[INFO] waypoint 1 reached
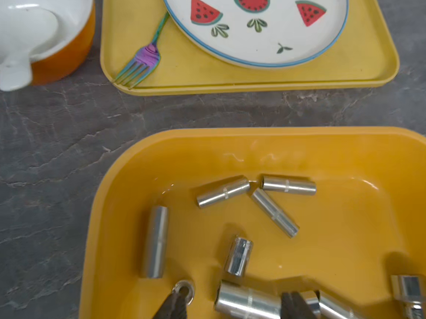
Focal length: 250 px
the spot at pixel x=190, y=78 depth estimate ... 9.7 in
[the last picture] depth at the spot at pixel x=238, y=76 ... 9.8 in
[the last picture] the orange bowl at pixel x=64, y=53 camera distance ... 7.5 in
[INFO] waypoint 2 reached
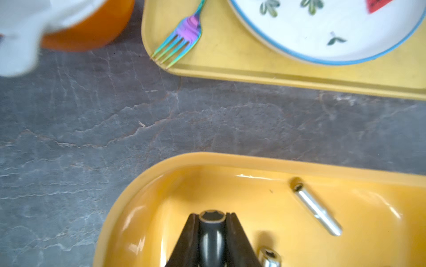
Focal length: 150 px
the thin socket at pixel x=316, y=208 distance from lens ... 5.0 in
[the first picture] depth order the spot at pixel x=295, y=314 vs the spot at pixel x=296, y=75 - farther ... the spot at pixel x=296, y=75
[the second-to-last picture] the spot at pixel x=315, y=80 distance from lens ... 10.0 in
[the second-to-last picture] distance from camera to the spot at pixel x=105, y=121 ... 9.1 in
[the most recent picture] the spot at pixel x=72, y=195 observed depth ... 5.2 in
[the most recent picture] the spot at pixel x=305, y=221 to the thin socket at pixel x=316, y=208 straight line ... 0.7 in
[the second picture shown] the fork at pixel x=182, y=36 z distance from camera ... 5.4 in
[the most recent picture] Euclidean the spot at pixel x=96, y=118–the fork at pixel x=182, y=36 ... 4.2 in
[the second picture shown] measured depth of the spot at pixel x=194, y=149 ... 5.5 in
